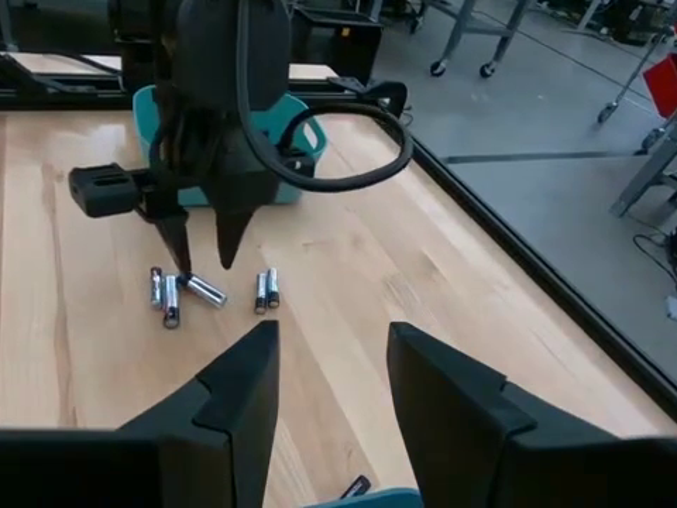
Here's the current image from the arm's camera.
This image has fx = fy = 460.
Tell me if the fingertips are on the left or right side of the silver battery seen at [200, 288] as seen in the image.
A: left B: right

B

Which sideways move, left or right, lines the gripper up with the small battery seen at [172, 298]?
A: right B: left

B

